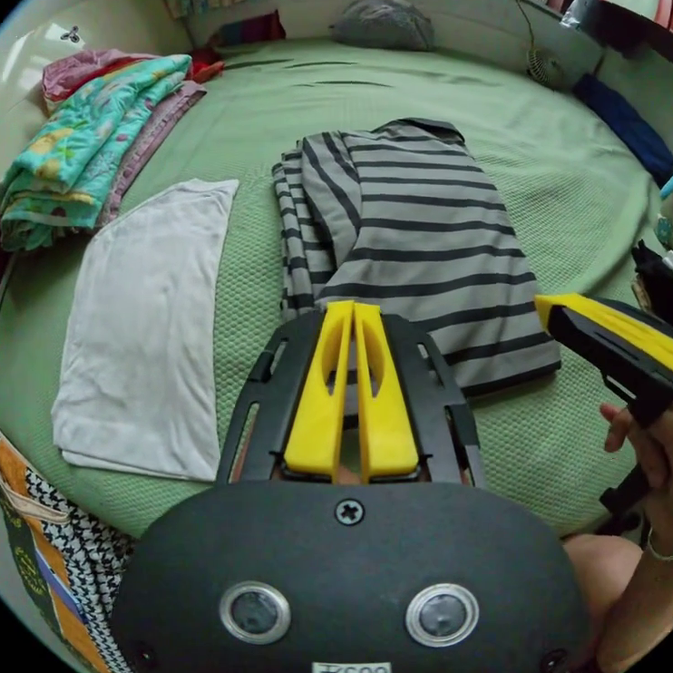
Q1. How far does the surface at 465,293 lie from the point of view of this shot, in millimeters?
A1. 263

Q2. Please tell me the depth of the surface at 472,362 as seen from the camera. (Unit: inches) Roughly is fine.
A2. 10

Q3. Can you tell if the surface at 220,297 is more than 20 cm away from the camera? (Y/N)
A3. Y.

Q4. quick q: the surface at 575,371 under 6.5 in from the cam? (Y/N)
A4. N.

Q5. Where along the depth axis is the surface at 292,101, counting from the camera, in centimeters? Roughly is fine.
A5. 43

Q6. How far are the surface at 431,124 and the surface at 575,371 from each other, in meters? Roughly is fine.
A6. 0.45

